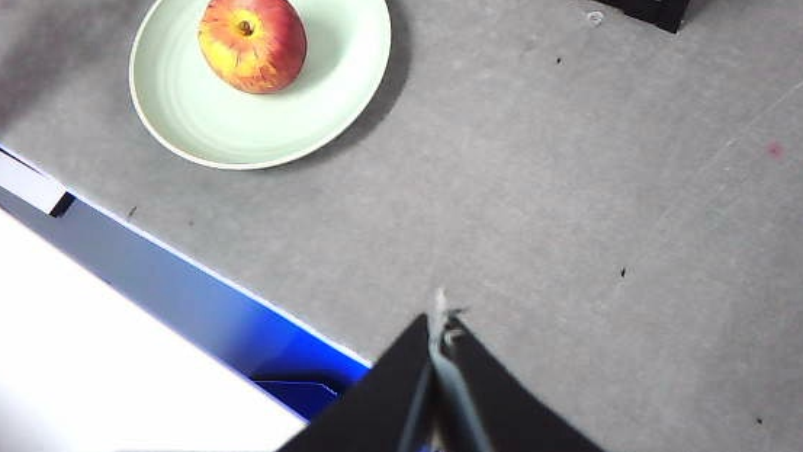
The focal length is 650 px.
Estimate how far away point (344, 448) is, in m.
0.08
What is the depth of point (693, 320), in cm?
40.6
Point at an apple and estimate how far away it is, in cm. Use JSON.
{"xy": [250, 31], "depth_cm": 45.2}
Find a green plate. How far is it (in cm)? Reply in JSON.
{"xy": [215, 125], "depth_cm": 48.7}
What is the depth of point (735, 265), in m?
0.41
